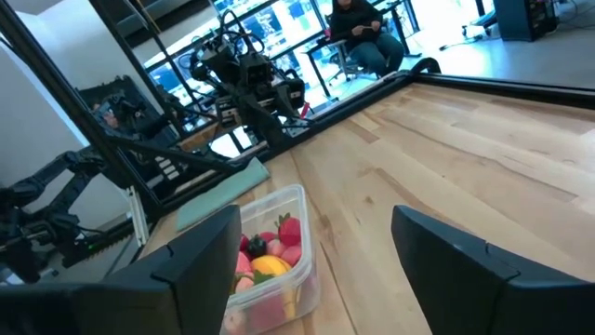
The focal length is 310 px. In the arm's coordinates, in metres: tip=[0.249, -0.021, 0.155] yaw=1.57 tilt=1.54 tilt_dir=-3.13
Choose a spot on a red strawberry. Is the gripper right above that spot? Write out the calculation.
Red strawberry: at (267, 235)
Going straight down, the gripper lands: below the picture
Gap right in the picture ≈ -0.123 m
Gap up in the picture ≈ 0.243 m
Picture right, in the arm's axes = (cos(yaw), sin(yaw)) = (cos(1.57), sin(1.57)) = (0.001, 1.000)
Picture up, in the arm's axes = (-sin(yaw), cos(yaw)) = (-1.000, 0.001)
Move = gap right × picture right + gap up × picture up = -0.123 × (0.001, 1.000) + 0.243 × (-1.000, 0.001) = (-0.243, -0.123) m
New position = tip + move = (0.249, -0.021) + (-0.243, -0.123) = (0.006, -0.144) m
Distance to move = √((-0.243)² + (-0.123)²) = 0.272 m
Lined up (within 0.02 m)? 0.272 ≥ 0.02, so no
